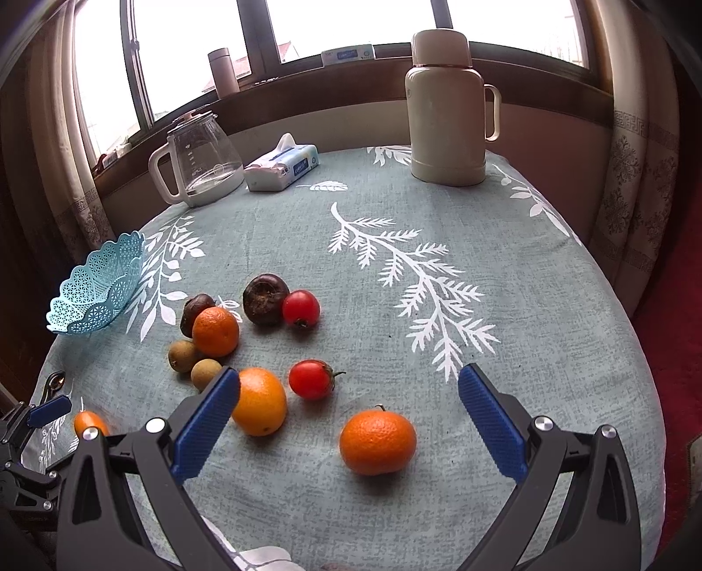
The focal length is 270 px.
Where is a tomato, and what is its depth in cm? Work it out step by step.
Location: (301, 306)
Edge pixels: (282, 309), (320, 309)
Span in the image = 320 − 282 = 38 px
Physical span ≈ 2.9 cm
Distance from the camera = focal length × physical span / span in the image = 270 × 2.9 / 38 = 20.6 cm
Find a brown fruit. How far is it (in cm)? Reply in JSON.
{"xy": [201, 302], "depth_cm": 20.5}
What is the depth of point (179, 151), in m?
0.424
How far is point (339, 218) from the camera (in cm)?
32.0
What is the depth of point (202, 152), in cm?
44.8
